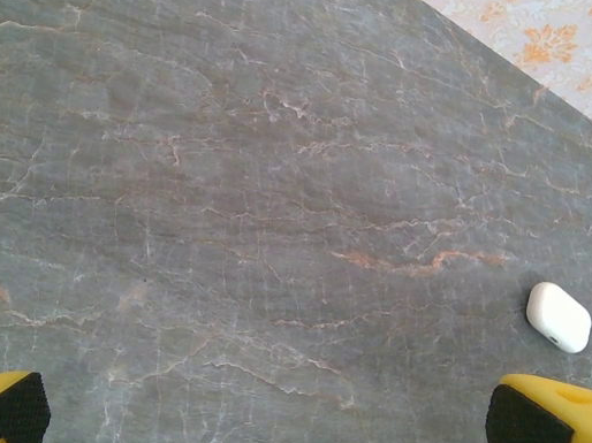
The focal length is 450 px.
Q: Need to know how long the small white case is before moving on.
A: Approx. 6.0 cm.
Q: Find the depth of the small white case.
A: Approx. 37.2 cm.
